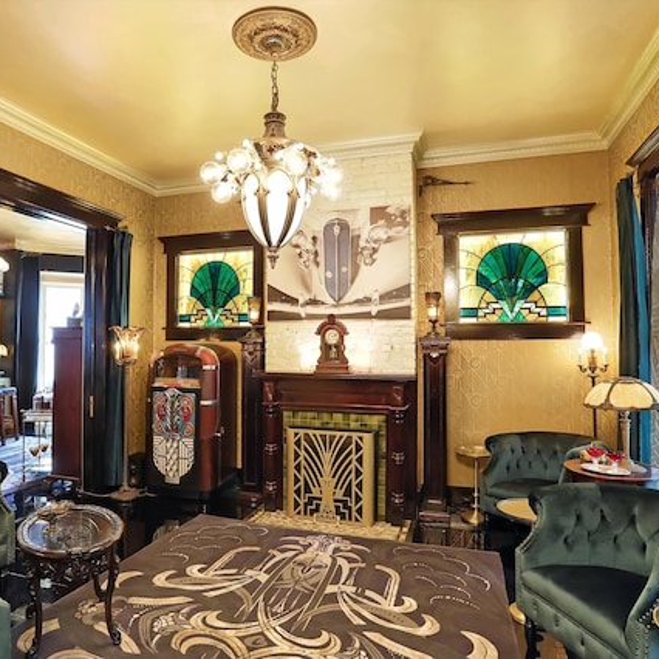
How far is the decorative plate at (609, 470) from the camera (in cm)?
311.3
